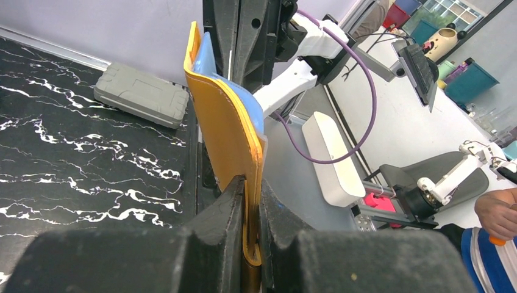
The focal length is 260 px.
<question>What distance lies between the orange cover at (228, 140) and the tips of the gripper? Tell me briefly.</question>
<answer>The orange cover at (228, 140) lies roughly 0.032 m from the fingertips.</answer>
